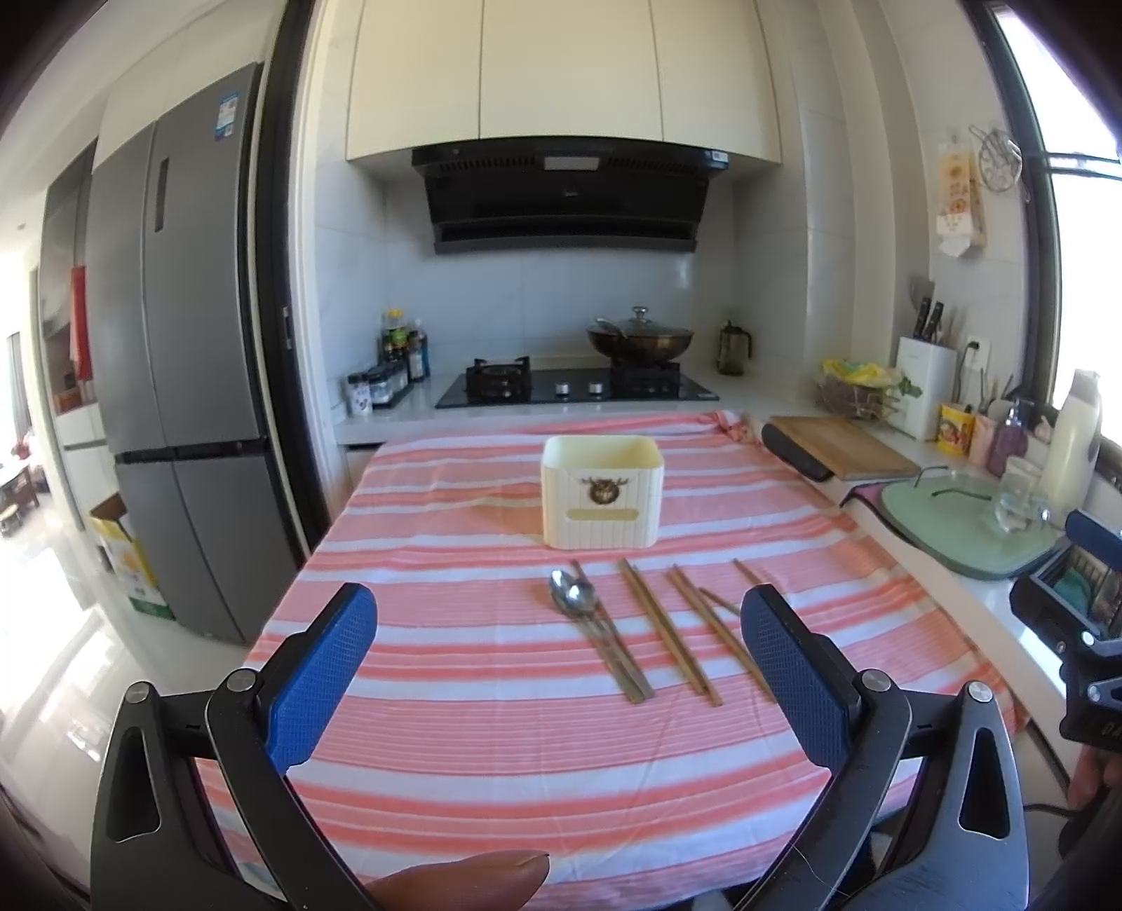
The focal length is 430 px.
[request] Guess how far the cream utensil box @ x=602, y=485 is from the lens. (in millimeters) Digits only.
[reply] 551
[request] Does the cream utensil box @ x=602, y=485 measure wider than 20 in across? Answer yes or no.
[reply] No
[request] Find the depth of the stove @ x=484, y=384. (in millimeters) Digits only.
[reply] 1190
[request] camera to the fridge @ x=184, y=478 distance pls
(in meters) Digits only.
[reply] 0.939
